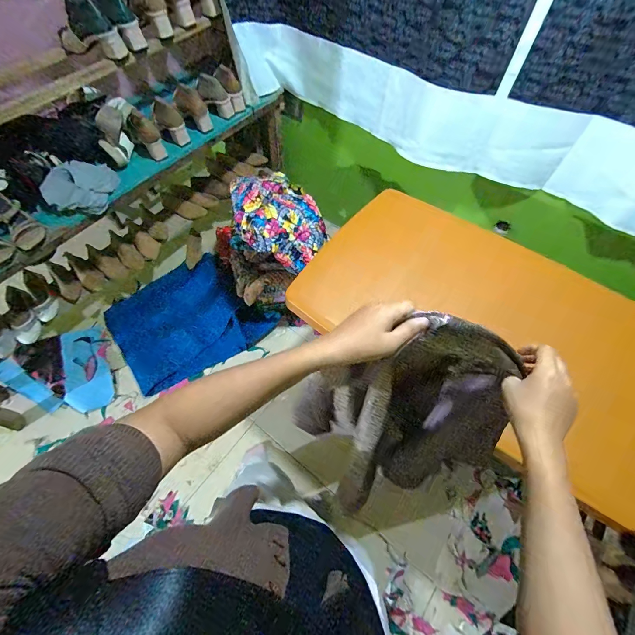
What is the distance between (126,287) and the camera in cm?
147.3

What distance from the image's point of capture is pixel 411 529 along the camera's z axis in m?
1.10

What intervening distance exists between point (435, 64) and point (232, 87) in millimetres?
704

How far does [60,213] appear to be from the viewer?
0.94 metres

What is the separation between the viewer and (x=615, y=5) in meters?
0.65

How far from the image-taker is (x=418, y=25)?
83.6cm

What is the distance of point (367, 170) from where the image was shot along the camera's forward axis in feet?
4.54

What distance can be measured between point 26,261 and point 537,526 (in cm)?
125.6

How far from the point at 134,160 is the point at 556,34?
47.07 inches

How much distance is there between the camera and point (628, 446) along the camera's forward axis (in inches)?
24.55

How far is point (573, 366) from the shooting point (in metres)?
0.75

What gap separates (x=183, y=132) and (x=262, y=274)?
537 millimetres

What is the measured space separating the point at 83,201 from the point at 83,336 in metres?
0.71

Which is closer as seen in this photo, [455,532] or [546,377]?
[546,377]

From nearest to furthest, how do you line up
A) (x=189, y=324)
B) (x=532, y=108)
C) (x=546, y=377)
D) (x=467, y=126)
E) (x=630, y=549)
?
(x=546, y=377)
(x=630, y=549)
(x=532, y=108)
(x=467, y=126)
(x=189, y=324)

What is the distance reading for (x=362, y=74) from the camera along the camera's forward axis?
1.04 m

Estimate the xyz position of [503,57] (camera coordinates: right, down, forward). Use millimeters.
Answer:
(455, -643, 783)

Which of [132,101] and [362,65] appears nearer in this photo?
[362,65]

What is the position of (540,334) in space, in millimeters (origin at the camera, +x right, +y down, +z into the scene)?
(554, 41, 807)

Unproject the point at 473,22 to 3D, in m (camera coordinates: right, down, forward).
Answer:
(0.369, -0.700, 0.752)

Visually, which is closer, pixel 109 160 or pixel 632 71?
pixel 632 71

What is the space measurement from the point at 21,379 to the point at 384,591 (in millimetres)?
1586

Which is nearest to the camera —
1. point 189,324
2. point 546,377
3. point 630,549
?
point 546,377
